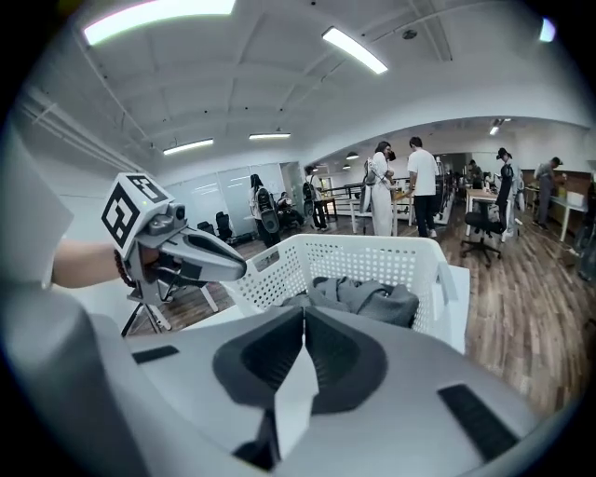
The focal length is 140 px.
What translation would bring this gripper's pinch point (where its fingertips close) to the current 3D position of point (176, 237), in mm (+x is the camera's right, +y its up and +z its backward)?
(-151, 53, -34)

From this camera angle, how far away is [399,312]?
20.6 cm

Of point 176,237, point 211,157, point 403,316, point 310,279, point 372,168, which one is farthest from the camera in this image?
point 211,157

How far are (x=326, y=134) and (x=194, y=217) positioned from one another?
191.89 inches

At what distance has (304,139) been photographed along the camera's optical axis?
4536 mm

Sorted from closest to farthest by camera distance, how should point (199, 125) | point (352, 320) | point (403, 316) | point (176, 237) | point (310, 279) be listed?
point (352, 320) → point (176, 237) → point (403, 316) → point (310, 279) → point (199, 125)

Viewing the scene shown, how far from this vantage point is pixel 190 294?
2.02m

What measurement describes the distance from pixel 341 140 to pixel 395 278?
15.079 ft

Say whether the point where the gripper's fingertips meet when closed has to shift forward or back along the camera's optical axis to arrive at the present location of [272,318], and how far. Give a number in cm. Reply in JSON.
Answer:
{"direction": "back", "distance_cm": 2.8}

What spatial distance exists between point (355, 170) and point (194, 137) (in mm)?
5368

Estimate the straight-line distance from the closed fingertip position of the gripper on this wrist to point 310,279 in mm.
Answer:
363

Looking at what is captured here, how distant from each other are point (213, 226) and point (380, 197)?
449.9 centimetres

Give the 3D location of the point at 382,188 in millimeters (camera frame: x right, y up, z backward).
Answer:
(1104, 669, -1739)

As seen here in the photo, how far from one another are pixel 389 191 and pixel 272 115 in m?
4.12

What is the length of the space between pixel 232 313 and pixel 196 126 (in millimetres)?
4845

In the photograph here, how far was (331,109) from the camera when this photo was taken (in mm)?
3279

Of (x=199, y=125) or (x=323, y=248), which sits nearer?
(x=323, y=248)

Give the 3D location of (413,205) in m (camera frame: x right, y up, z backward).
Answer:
(2.536, 0.723, -2.700)

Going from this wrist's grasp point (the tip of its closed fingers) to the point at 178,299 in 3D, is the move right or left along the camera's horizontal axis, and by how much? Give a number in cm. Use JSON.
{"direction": "left", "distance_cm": 224.1}

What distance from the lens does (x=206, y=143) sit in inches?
116.50

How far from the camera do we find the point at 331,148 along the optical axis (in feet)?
13.21

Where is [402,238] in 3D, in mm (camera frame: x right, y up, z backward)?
(209, -4, -257)

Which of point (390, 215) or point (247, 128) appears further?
point (247, 128)

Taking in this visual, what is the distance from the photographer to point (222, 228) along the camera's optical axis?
4032mm

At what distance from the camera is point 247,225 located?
4.59 metres

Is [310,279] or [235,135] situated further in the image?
[235,135]

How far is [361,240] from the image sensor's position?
31.9 centimetres
